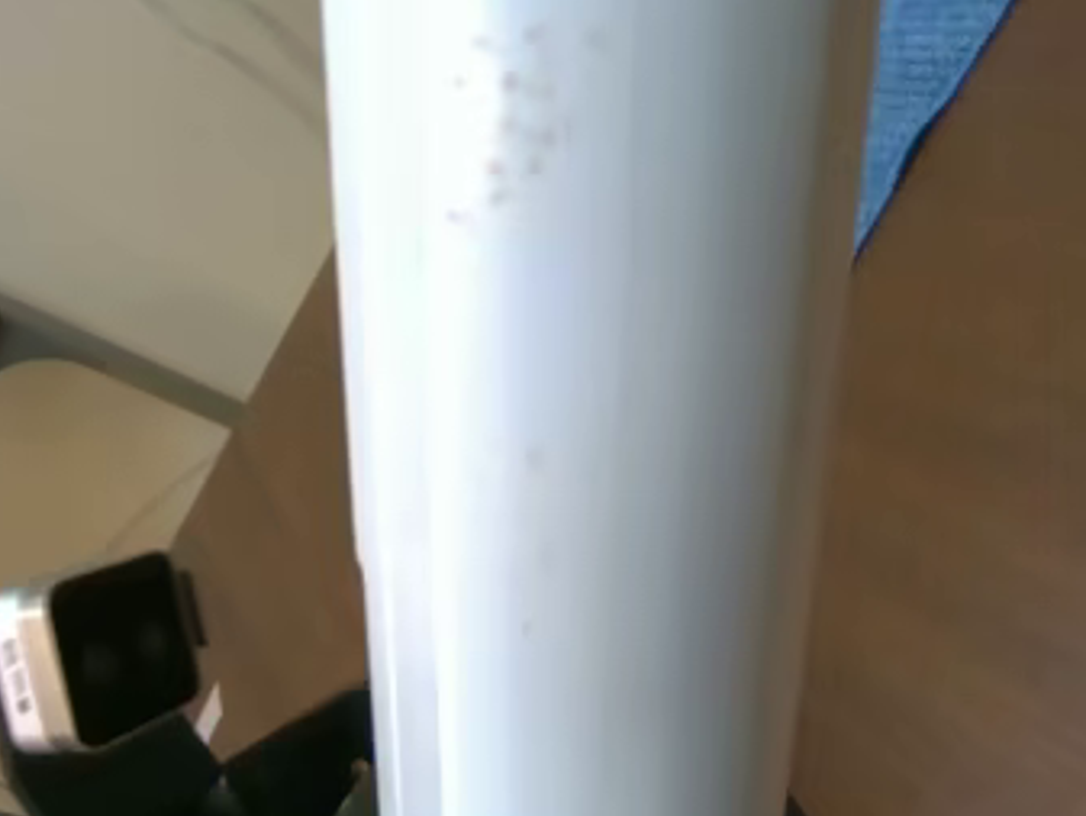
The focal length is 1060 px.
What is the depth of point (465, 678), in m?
0.062
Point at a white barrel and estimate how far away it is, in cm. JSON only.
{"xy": [581, 11], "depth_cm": 4.9}
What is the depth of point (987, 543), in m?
0.360
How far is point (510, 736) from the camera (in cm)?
6.2
